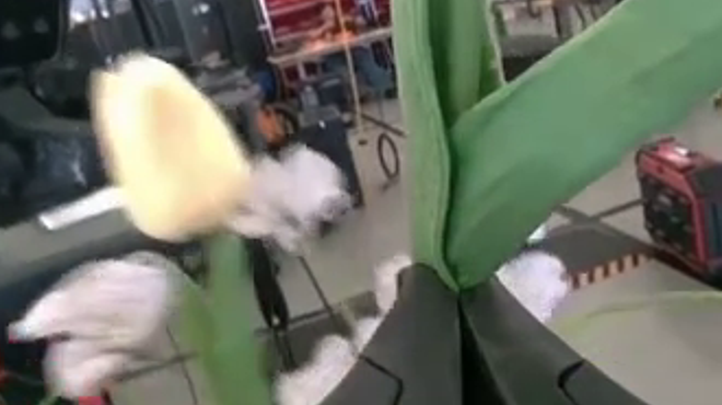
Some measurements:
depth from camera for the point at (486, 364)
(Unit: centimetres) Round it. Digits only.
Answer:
8
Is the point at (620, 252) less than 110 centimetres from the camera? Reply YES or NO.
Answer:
NO
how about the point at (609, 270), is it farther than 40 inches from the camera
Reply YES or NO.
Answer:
YES
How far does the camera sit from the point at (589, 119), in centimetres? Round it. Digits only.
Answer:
10
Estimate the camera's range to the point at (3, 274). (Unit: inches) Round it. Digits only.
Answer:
36
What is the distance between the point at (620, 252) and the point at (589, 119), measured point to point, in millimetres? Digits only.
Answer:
2806
